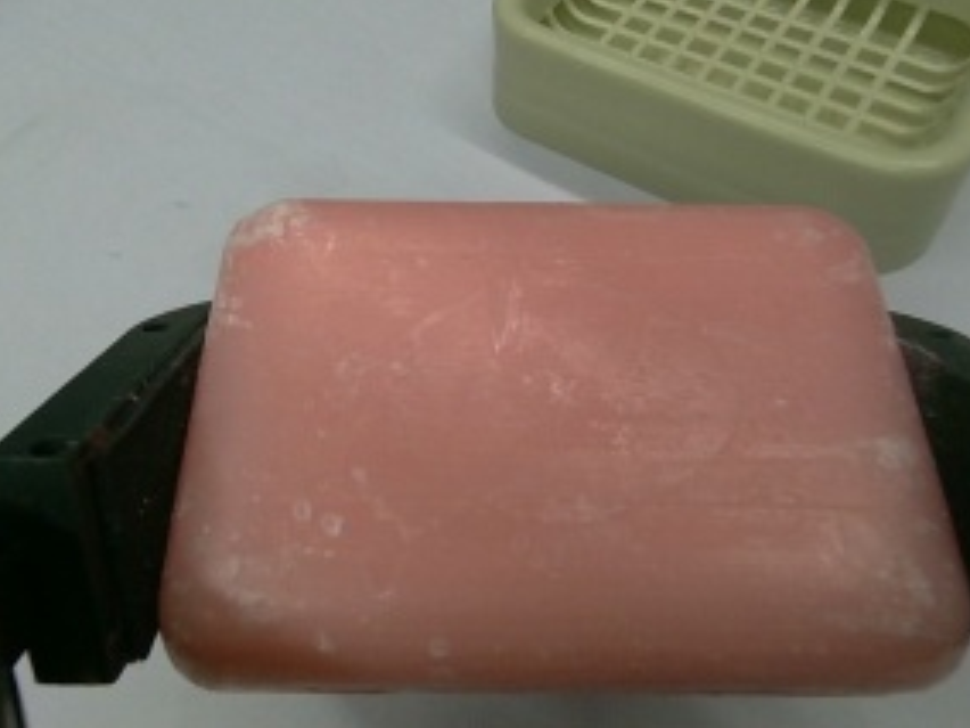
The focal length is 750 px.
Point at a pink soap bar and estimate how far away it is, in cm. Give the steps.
Pixel: (561, 476)
Edge pixels: (189, 446), (923, 446)
Apparent size = 923 - 189 = 734 px
Actual size ~ 7.2 cm
Depth = focal length * actual size / apparent size = 750 * 7.2 / 734 = 7.4 cm
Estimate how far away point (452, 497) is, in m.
0.069
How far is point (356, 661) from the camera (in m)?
0.064
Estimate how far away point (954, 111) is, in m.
0.164
